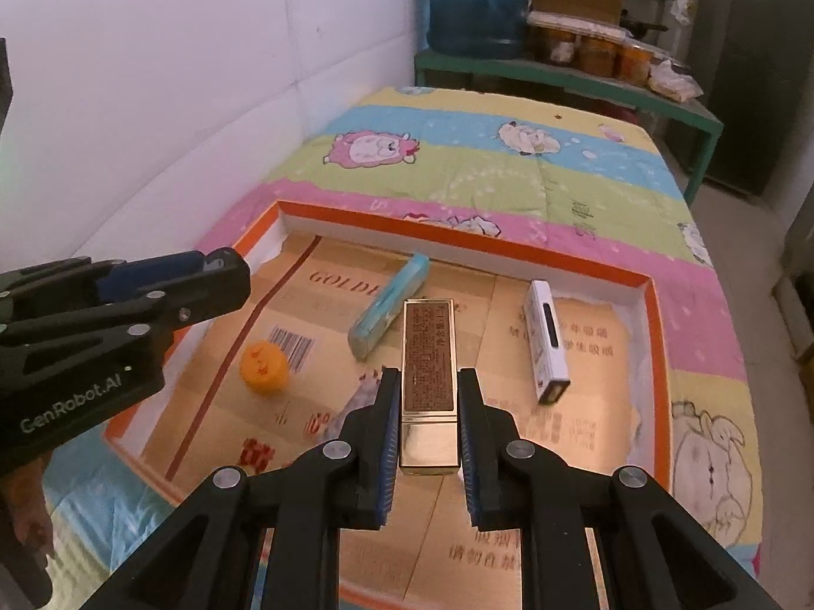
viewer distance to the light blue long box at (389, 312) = 21cm.
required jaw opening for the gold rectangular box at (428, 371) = 2cm.
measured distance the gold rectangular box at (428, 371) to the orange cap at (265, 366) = 12cm.
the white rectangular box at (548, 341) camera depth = 19cm.
